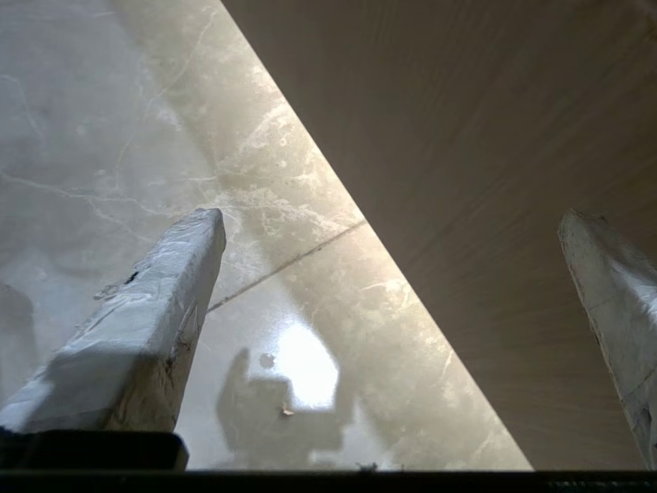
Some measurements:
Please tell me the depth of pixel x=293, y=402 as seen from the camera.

In this image, the depth of pixel x=293, y=402 is roughly 0.490 m.

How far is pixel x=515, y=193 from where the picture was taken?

Measured from the camera, pixel x=515, y=193 is 0.171 m away.

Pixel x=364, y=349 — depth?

The range from the camera to pixel x=364, y=349 is 0.513 m.

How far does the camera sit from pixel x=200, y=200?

In this image, the depth of pixel x=200, y=200 is roughly 0.553 m.

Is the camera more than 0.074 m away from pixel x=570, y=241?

yes

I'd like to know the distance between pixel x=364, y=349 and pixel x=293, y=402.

The straight-line distance between pixel x=364, y=349 and pixel x=293, y=402 is 0.098 m.

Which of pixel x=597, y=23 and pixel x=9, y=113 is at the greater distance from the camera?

Of the two, pixel x=597, y=23 and pixel x=9, y=113, the farther is pixel x=9, y=113.

